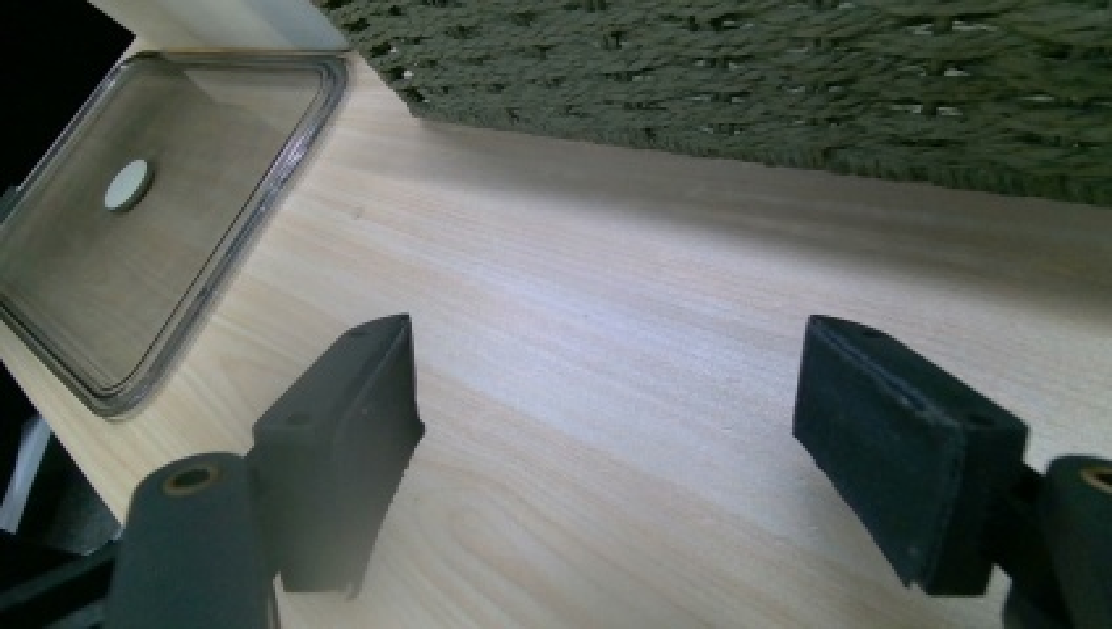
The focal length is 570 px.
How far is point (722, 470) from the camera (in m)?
0.13
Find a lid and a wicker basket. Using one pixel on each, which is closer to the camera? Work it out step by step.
Lid: at (148, 190), depth ≈ 33.3 cm
Wicker basket: at (948, 93), depth ≈ 11.2 cm
Comparison: 11.2 < 33.3
Answer: wicker basket
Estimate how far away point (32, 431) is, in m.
1.19
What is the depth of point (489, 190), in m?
0.20
